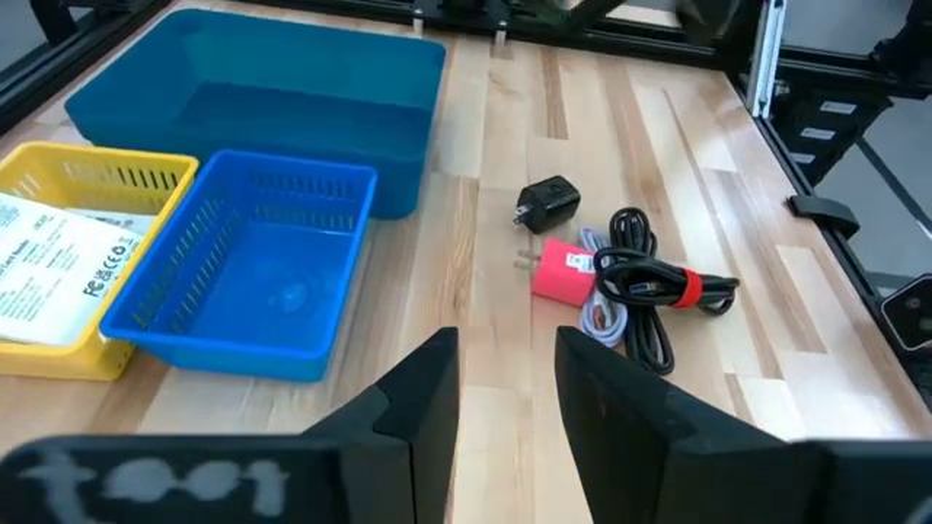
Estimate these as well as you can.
Query: Which of the small black plug at pixel (x=549, y=201) and the white labelled box at pixel (x=44, y=270) is the camera farther from?
Result: the small black plug
Query: Do you know how wide the small black plug at pixel (x=549, y=201) is? In centimeters, please.
Result: about 5.6 cm
